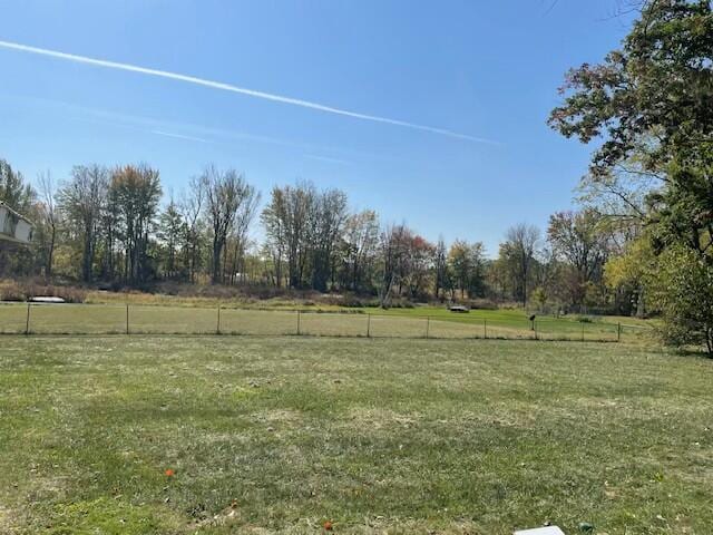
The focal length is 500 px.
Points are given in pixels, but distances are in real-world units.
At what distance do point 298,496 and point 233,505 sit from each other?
2.12ft

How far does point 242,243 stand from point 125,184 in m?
18.5

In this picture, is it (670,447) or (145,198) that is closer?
(670,447)

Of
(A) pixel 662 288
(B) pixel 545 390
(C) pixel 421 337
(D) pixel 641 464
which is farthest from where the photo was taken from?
(C) pixel 421 337

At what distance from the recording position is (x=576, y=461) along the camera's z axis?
6.41 meters

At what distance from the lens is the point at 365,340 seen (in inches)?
899

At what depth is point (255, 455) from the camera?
623 centimetres

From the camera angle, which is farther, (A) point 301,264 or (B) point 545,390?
(A) point 301,264

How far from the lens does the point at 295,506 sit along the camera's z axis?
4.77m

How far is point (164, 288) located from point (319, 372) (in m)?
59.9

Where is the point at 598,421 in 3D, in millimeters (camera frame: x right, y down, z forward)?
(4225, 2690, 8688)

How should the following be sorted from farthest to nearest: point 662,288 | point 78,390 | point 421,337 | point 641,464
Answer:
point 421,337 > point 662,288 > point 78,390 > point 641,464

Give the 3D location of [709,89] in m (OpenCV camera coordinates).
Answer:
(5.94, -3.00, 8.40)

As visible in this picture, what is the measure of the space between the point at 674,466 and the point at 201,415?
6.87 meters

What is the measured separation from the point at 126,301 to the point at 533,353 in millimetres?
39425

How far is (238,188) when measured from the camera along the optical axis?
75.0 m

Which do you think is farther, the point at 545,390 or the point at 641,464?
the point at 545,390

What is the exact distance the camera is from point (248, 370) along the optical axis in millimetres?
12938

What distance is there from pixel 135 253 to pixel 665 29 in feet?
244

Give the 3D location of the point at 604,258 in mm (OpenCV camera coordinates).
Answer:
(36751, -1404, 73875)

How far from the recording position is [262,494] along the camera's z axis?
501 cm

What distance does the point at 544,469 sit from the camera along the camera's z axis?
6.06 metres

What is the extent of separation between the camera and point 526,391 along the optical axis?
1132 centimetres
